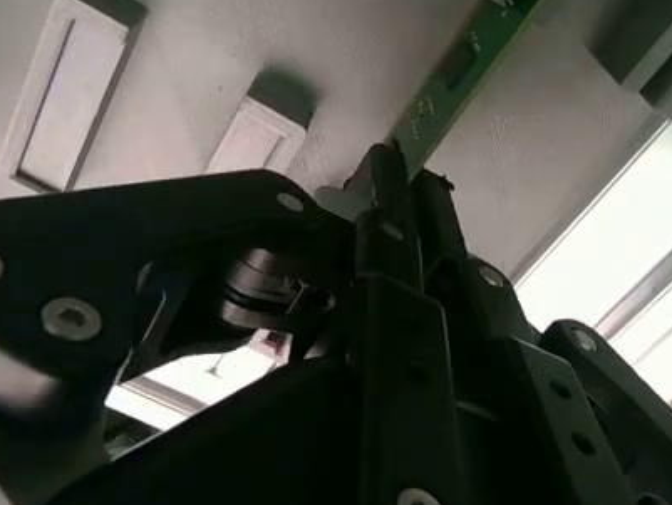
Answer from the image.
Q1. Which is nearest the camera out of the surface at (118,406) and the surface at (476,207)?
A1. The surface at (476,207)

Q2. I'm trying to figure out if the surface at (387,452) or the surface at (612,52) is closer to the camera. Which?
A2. The surface at (387,452)

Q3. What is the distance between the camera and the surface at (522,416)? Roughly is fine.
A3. ~9 cm

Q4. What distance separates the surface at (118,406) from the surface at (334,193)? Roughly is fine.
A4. ~15 cm

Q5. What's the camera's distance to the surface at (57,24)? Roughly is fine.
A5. ~15 cm

